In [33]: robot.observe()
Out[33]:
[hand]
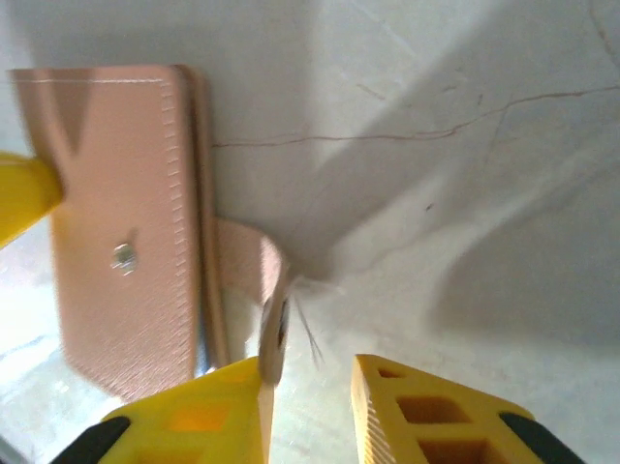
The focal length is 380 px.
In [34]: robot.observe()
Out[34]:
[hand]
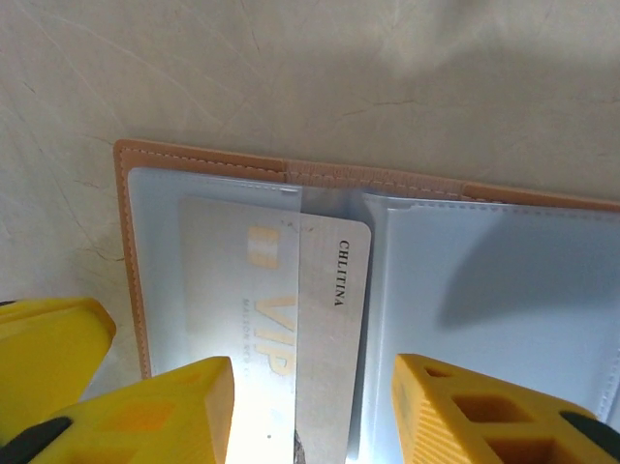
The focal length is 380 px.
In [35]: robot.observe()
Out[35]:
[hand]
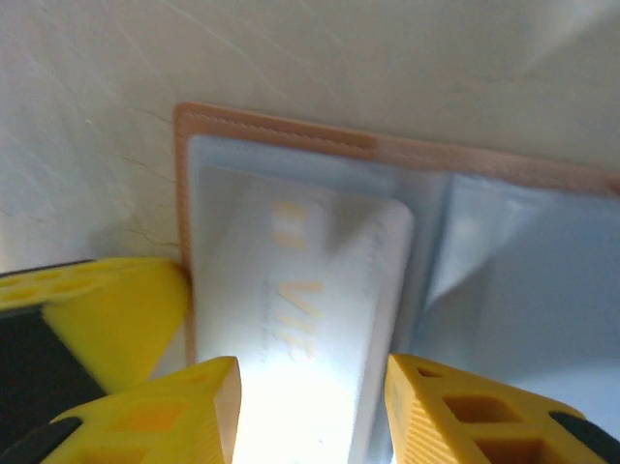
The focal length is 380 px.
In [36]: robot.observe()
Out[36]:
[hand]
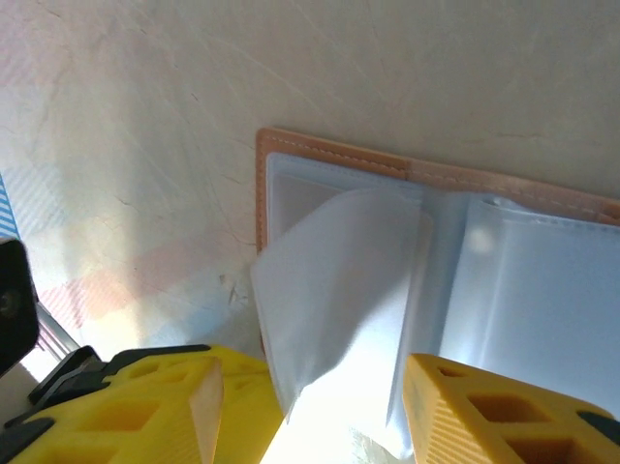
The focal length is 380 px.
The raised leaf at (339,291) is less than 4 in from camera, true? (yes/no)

no

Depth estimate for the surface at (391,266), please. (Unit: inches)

4.5 in, roughly.

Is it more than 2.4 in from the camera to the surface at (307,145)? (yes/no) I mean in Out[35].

yes

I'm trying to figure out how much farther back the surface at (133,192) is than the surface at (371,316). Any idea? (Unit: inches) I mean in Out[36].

About 3.4 in further away.

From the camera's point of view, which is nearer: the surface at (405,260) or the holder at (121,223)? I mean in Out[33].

The surface at (405,260), I think.

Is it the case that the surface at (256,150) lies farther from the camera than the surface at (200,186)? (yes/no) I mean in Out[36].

no

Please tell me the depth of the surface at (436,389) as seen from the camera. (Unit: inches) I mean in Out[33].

About 2.8 in from the camera.

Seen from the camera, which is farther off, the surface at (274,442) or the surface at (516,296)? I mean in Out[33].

Looks like the surface at (274,442).

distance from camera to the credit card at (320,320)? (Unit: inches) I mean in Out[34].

About 4.0 in from the camera.

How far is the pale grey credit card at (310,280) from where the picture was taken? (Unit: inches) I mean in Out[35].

Depth: 4.1 in.

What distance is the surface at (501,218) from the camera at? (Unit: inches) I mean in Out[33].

2.9 in from the camera.

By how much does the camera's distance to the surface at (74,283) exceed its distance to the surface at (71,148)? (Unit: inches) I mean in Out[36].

Just about 3.5 in.

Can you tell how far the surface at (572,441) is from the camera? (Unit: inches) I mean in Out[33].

That's 3.2 in.

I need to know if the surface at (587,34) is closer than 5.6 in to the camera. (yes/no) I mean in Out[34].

yes

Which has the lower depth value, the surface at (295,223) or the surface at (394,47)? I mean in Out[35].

The surface at (394,47) is nearer.

